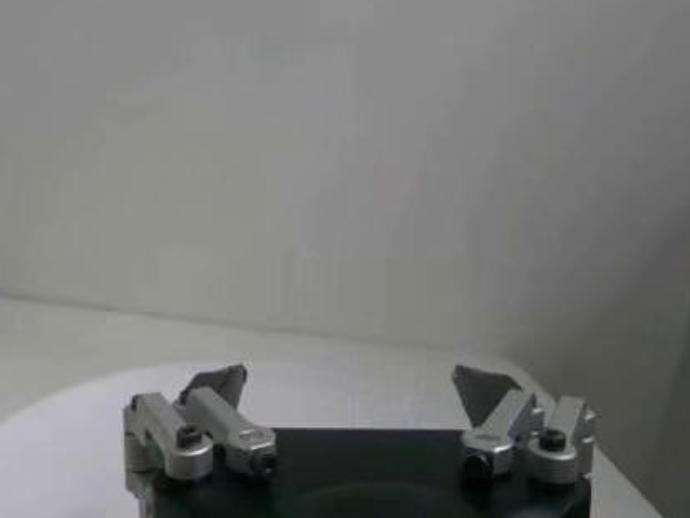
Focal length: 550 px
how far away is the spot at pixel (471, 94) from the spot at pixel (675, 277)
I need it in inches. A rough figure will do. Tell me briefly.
Straight line: 13 inches.

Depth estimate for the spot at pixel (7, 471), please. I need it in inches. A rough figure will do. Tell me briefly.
11 inches or so.

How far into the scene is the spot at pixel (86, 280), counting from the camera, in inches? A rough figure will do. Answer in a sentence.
It's about 25 inches away.

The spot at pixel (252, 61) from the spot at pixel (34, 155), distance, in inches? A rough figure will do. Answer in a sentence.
I'd say 11 inches.

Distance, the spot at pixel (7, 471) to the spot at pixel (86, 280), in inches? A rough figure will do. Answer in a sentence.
They're about 16 inches apart.

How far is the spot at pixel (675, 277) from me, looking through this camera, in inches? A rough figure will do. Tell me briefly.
Looks like 26 inches.

